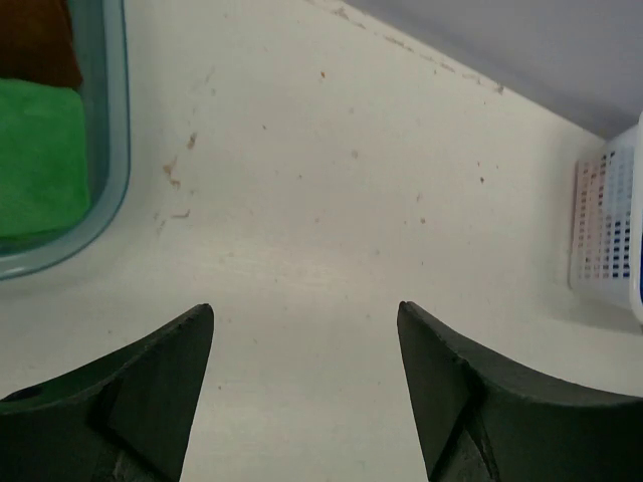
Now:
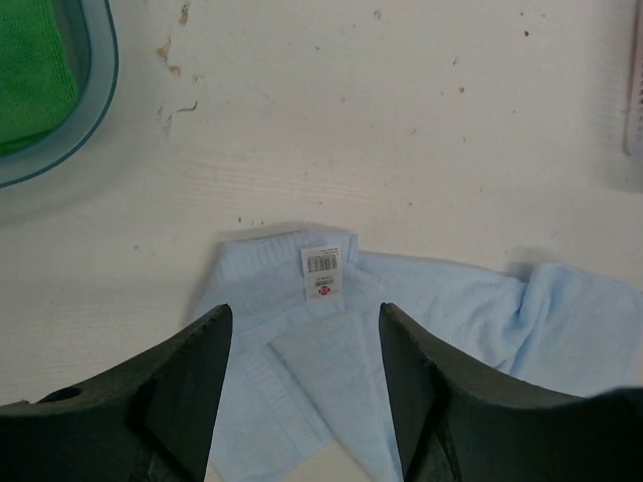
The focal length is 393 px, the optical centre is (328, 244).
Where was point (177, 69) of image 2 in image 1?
[177, 183]
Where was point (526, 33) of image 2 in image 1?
[482, 180]
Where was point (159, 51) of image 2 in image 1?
[165, 167]
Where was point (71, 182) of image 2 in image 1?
[65, 268]
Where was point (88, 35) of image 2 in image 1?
[109, 162]
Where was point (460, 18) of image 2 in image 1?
[426, 163]
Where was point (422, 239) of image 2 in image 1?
[376, 350]
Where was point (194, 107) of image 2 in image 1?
[186, 215]
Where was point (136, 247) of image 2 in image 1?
[109, 332]
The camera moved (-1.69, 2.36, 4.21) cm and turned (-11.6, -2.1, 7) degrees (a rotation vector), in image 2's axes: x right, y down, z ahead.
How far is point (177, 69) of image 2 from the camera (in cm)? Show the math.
Match in image 1: (177, 183)
Lens distortion: small
Without the rotation = (177, 183) rotated by (11.6, 2.1, -7) degrees = (175, 119)
Shift in y = 119 − 69 = 50 px
Pixels from centre = 119 − 244 = -125 px
Depth = (focal length × move down − pixels from centre × move ahead) / shift = (393 × 2.36 − (-125) × 4.21) / 50 = (927.48 − (-526.25)) / 50 = 1453.73 / 50 = 29.1 cm
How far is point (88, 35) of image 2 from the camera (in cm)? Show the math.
Match in image 1: (109, 162)
Lens distortion: small
Without the rotation = (109, 162) rotated by (11.6, 2.1, -7) degrees = (102, 105)
Shift in y = 105 − 35 = 70 px
Pixels from centre = 105 − 244 = -139 px
Depth = (focal length × move down − pixels from centre × move ahead) / shift = (393 × 2.36 − (-139) × 4.21) / 70 = (927.48 − (-585.19)) / 70 = 1512.67 / 70 = 21.6 cm
